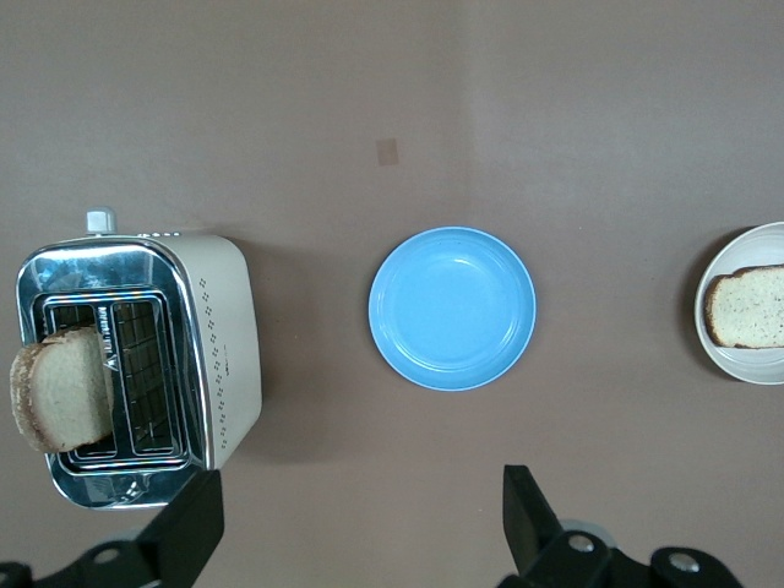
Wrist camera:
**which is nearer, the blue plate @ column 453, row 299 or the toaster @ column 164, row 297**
The toaster.

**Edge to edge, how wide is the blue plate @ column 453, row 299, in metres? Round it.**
0.20 metres.

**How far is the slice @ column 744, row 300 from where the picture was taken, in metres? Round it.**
0.57 metres.

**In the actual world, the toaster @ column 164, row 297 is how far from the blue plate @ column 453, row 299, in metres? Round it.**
0.32 metres.

